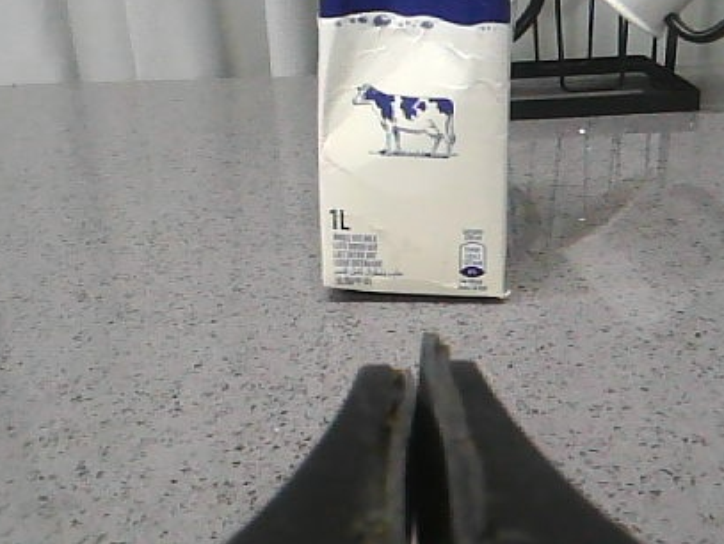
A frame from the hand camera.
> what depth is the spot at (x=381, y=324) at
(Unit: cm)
34.1 cm
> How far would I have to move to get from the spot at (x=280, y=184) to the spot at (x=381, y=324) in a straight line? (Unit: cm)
18.6 cm
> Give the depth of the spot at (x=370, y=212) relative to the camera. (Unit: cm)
33.8 cm
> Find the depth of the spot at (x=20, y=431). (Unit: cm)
29.3 cm
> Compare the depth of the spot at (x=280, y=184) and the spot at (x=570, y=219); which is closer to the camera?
the spot at (x=570, y=219)
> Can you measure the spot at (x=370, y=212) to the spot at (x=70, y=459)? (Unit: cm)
13.6 cm
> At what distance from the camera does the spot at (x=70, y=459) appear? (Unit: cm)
27.6 cm
